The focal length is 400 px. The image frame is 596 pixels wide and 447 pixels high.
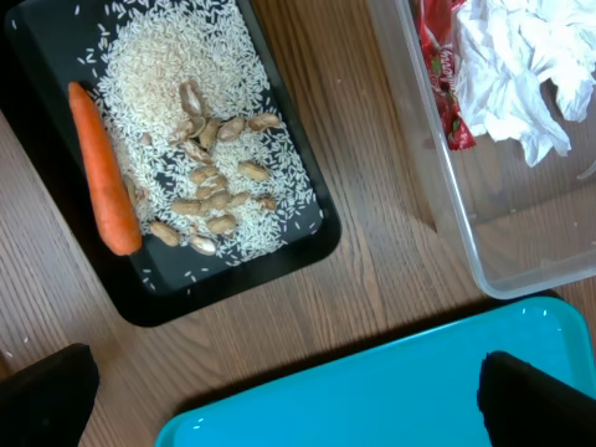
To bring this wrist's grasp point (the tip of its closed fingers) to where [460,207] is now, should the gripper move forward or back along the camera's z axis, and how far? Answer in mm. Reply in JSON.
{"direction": "forward", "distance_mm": 149}

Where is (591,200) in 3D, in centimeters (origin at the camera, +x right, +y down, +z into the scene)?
(25.3, -2.0, 35.0)

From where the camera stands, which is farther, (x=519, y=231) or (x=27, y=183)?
(x=519, y=231)

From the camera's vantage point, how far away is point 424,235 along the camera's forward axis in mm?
350

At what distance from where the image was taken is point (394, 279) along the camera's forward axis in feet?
1.177

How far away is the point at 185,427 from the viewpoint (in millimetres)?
382

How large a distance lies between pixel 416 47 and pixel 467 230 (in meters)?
0.111

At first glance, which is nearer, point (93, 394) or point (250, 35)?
point (93, 394)

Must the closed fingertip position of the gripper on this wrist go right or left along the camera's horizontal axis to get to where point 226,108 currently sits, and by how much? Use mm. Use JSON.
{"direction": "left", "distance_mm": 52}

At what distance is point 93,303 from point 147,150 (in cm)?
14.6

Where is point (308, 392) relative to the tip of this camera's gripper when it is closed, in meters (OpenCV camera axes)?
(0.013, 0.127, 0.286)

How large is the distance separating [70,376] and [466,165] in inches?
12.80

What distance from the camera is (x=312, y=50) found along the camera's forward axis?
308mm

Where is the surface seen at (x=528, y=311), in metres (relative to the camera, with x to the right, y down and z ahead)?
(0.211, 0.080, 0.370)

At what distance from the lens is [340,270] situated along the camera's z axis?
354 mm

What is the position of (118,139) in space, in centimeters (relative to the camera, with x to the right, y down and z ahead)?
(-13.9, -6.5, 30.9)

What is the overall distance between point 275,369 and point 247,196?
0.166 m

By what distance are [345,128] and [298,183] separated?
5.8cm

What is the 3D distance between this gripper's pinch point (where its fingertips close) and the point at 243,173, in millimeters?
243

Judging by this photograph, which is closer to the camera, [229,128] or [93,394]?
[93,394]

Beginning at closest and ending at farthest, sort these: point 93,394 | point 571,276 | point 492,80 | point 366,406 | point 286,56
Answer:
1. point 93,394
2. point 571,276
3. point 492,80
4. point 286,56
5. point 366,406

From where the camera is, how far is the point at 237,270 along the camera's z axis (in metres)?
0.345

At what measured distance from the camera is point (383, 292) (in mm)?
361

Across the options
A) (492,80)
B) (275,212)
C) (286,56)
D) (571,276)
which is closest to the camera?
(571,276)

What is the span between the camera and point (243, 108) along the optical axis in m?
0.311

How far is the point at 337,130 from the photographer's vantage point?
1.064ft

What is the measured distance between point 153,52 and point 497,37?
243mm
